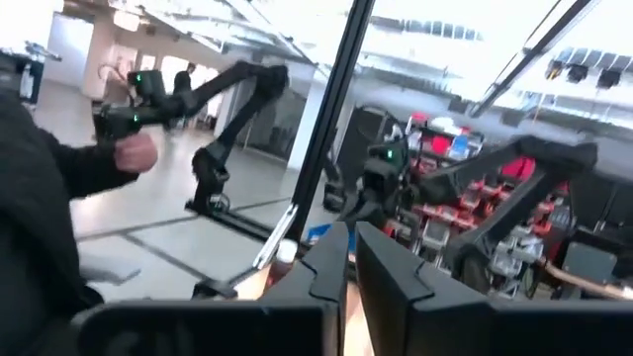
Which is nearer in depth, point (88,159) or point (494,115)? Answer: point (88,159)
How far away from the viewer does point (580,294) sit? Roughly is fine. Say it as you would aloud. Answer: one hundred ninety-six centimetres
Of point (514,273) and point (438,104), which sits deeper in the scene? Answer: point (438,104)
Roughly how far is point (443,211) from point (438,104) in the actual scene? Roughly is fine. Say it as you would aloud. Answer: two hundred thirty-nine centimetres
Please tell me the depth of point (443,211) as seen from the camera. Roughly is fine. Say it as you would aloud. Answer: two hundred fifteen centimetres
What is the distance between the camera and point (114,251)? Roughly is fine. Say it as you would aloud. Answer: two hundred thirteen centimetres
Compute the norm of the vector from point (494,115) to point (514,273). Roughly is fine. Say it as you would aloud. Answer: two hundred sixty-nine centimetres
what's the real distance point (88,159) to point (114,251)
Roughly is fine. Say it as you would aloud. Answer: one hundred eighty-six centimetres
